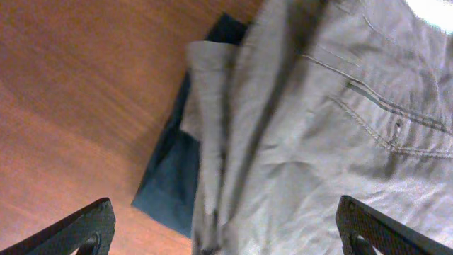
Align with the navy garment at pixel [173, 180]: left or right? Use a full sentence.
From the hand's current position, the navy garment at pixel [173, 180] is to the left.
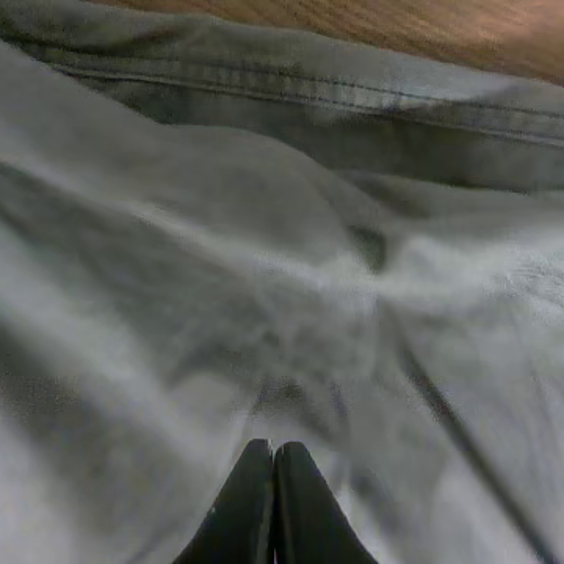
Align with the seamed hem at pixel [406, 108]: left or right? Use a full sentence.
From the hand's current position, the seamed hem at pixel [406, 108] is to the right.
